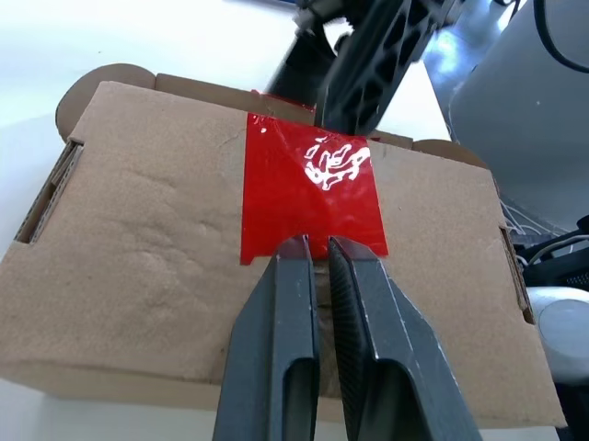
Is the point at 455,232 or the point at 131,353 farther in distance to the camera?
the point at 455,232

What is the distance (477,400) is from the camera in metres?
0.10

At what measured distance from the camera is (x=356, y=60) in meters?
0.12

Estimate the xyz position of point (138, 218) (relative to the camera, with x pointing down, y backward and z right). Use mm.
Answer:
(-1, -102, -43)

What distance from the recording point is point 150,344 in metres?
0.09

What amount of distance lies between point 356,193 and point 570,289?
337 millimetres

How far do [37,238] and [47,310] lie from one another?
2.1cm

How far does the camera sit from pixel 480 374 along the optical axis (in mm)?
103

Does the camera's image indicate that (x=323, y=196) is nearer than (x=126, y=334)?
No

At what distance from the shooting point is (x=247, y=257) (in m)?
0.10

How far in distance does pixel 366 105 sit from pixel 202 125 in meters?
0.06

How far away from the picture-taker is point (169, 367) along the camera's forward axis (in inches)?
3.25

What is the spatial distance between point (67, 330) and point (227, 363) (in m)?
0.04

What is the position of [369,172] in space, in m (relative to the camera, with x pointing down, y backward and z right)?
(-0.018, -0.128, 0.027)

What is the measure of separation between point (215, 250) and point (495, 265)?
3.67 inches

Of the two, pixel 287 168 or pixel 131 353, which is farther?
pixel 287 168

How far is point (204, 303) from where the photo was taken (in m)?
0.10

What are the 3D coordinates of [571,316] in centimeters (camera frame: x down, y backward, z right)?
(8.4, -32.2, 25.0)

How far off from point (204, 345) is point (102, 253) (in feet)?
0.12

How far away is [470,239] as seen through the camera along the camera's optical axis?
12.6 centimetres

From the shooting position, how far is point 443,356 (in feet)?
0.21
